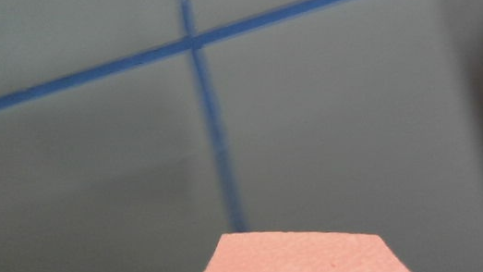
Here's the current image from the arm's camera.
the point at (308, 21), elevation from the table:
0.0 centimeters.
